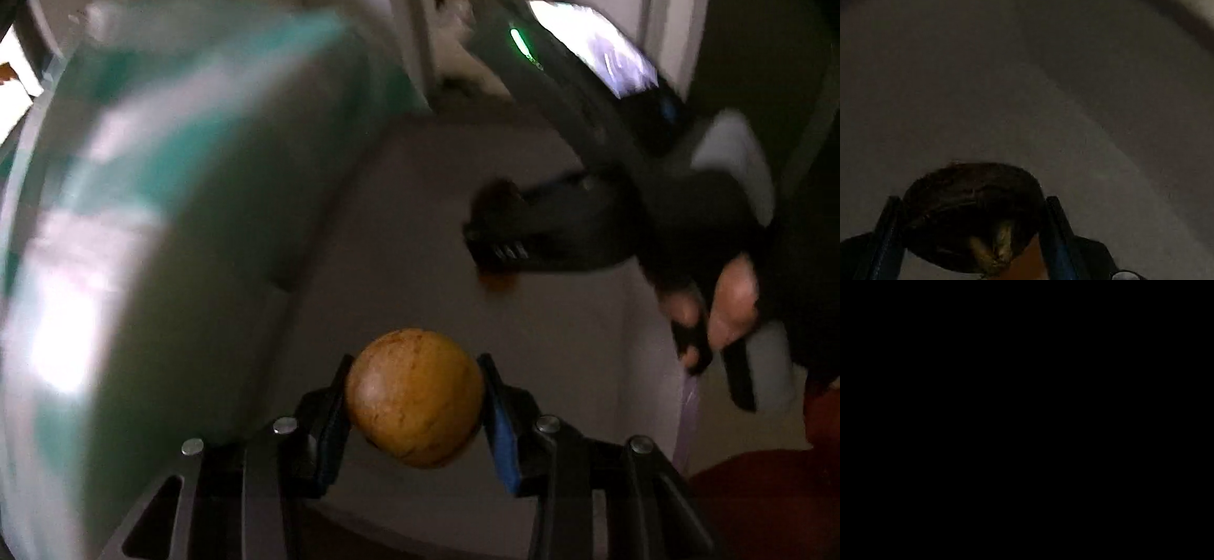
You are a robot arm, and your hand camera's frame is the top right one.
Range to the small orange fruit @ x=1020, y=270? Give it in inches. 7.4 in
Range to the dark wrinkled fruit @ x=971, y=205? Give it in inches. 3.9 in
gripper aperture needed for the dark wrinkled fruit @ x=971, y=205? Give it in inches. 1.6 in
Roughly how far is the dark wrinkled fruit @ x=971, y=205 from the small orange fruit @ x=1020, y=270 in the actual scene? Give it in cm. 11.1 cm
